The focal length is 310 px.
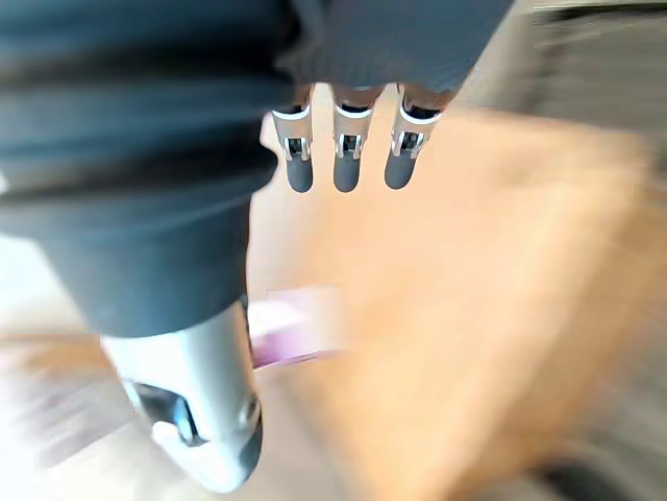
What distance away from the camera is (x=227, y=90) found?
1.88 inches

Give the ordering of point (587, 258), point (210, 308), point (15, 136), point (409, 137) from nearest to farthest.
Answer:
point (15, 136)
point (210, 308)
point (409, 137)
point (587, 258)

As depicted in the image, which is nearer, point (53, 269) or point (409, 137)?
point (53, 269)

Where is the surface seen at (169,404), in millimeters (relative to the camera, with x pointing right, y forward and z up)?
(-39, 77, -35)

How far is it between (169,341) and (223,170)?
0.040 metres

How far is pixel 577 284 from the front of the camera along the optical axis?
8.07 inches

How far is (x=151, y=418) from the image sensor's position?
8.1 centimetres

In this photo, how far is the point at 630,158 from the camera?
18.4cm

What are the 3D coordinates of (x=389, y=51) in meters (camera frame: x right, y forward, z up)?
(0.013, 0.064, 0.043)

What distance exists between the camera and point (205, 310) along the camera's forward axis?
6.7 centimetres

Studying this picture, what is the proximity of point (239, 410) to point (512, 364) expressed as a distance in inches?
8.35

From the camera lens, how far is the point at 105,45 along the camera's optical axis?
4.0cm

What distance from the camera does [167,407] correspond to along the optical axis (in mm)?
78

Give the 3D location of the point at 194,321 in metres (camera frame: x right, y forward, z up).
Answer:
(-0.028, 0.068, -0.013)

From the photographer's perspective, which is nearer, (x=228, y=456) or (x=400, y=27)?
(x=400, y=27)

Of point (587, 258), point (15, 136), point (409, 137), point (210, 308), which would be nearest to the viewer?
point (15, 136)

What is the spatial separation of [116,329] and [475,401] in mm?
251

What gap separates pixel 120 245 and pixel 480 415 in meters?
0.271

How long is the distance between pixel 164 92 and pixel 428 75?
0.195ft

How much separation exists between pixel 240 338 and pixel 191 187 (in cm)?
4.3

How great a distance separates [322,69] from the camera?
0.065 metres

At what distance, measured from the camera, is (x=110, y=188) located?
47mm

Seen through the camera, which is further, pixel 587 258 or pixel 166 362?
pixel 587 258
